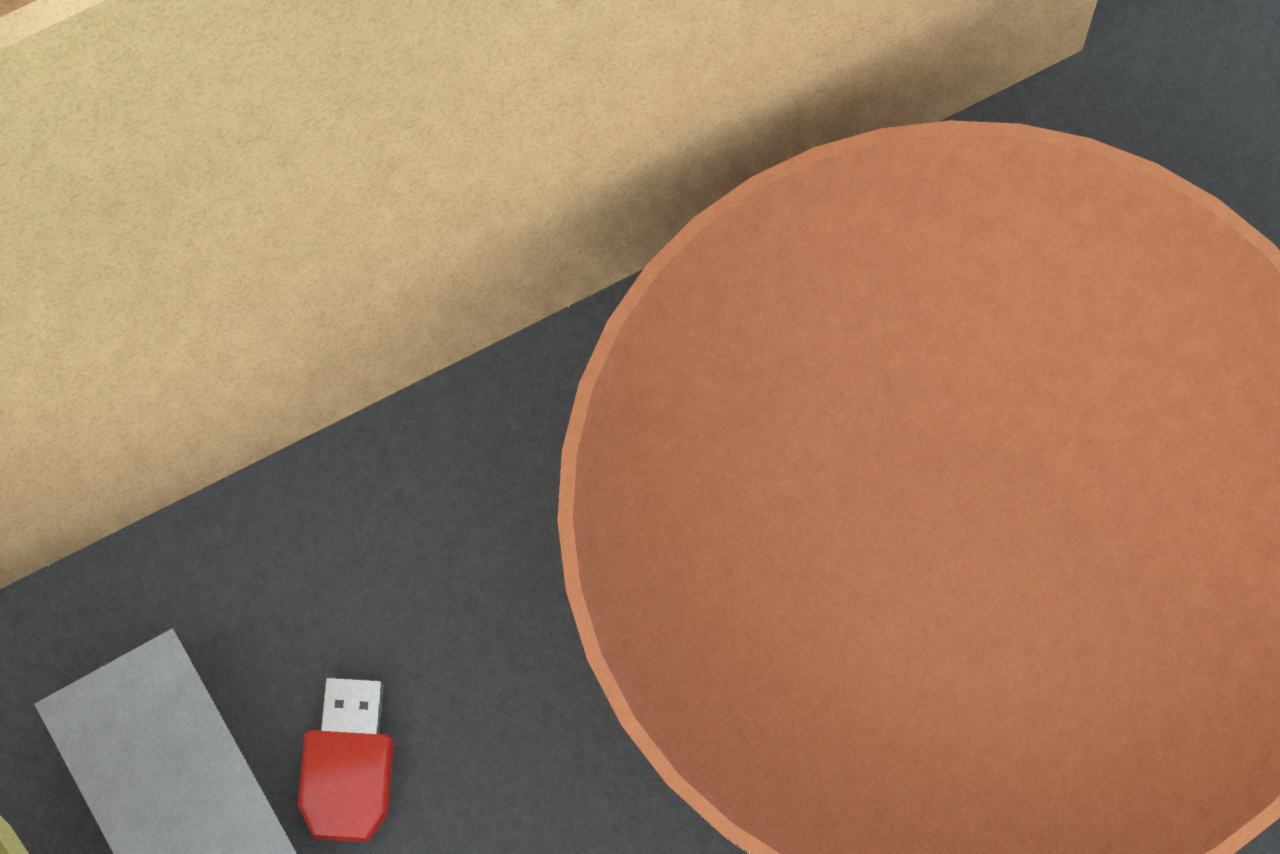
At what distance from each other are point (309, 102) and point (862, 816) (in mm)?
200

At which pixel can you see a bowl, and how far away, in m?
(943,504), 0.665 m

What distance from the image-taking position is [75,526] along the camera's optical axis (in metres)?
0.653

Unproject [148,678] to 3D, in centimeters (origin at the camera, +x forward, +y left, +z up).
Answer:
(63.9, 10.3, -5.3)

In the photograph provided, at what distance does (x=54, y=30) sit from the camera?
1.528 feet

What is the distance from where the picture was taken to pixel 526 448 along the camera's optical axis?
2.211 feet

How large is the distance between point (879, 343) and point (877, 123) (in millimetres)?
51

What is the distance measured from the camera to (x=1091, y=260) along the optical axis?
65.5cm

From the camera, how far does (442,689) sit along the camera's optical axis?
65.6cm

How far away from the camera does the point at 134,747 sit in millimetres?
635

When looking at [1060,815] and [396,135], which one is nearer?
[396,135]

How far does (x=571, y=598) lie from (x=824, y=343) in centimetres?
9.9

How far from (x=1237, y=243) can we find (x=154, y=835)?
10.00 inches

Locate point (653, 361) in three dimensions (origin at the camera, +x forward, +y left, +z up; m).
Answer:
(0.640, -0.003, 0.014)

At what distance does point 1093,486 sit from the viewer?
66.6 cm

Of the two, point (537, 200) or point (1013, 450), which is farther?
point (1013, 450)

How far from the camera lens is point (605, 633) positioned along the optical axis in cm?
61.4
